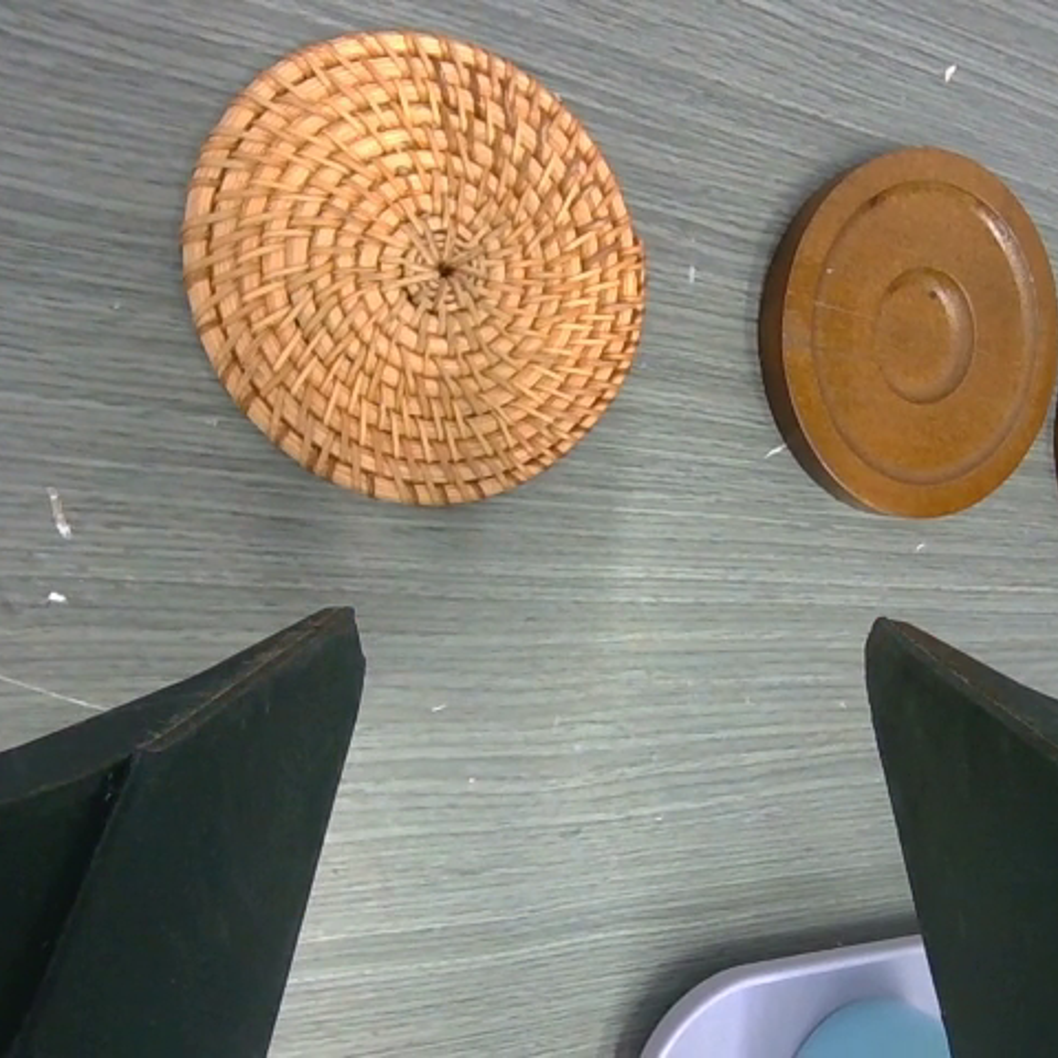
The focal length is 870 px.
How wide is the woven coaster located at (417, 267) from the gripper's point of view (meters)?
My estimate is 0.105 m.

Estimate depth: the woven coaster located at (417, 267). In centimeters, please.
Its depth is about 19.7 cm.

